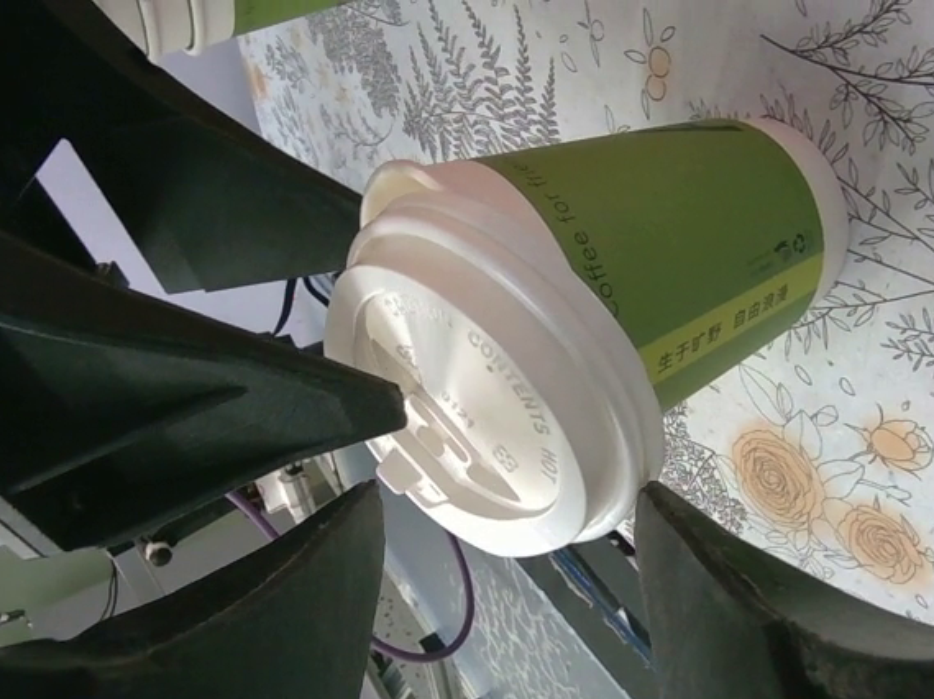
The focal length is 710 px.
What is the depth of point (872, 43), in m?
0.17
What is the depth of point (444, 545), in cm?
67.4
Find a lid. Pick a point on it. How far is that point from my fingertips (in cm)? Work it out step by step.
Where the fingertips would meet: pixel (508, 489), depth ≈ 14.9 cm
Lid: pixel (435, 327), depth ≈ 13.9 cm
Forward = object depth − fingertip depth = 13.9 − 14.9 = -1.0 cm
Right of the fingertips ≈ -1.4 cm
Down from the fingertips ≈ -3.3 cm
Total distance = √(forward² + right² + down²) = √((-1.0)² + (-1.4)² + (-3.3)²) = 3.7 cm
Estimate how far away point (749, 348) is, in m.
0.18
